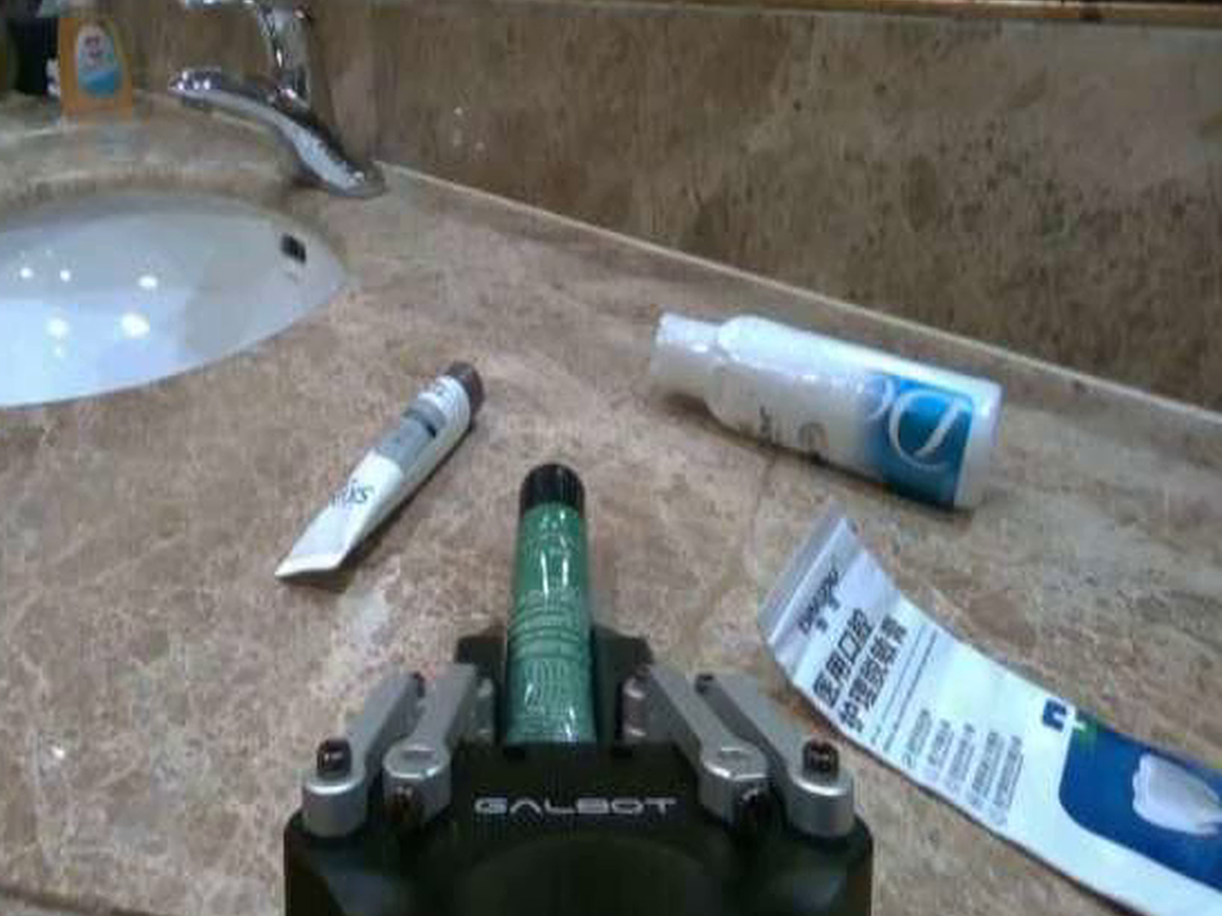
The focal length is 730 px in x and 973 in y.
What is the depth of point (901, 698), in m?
0.213
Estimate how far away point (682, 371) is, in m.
0.337
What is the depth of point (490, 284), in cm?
48.1
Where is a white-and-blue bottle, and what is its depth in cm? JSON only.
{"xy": [832, 405], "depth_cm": 29.4}
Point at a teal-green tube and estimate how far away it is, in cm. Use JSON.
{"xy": [546, 608], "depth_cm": 21.4}
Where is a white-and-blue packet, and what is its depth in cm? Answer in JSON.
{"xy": [975, 720], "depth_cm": 20.5}
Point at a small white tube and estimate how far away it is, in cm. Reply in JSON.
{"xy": [383, 474], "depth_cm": 28.2}
